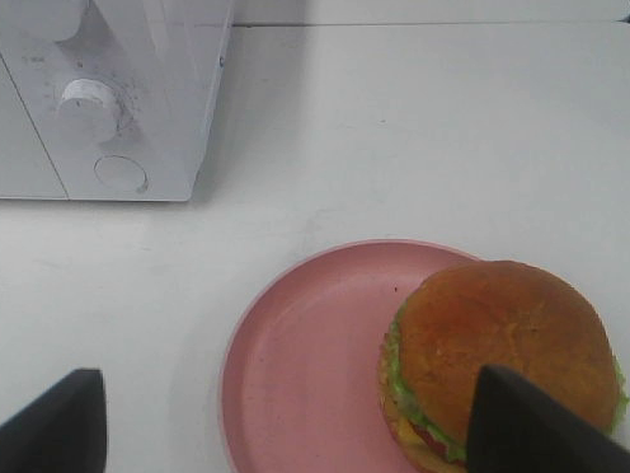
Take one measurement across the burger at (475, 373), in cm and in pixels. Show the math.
True span: about 11.8 cm
Edge pixels: (384, 413), (600, 320)
Span in the image = sqrt((600 - 384)^2 + (413 - 320)^2) = 235 px
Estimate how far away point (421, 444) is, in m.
0.32
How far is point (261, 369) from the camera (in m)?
0.40
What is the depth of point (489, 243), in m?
0.45
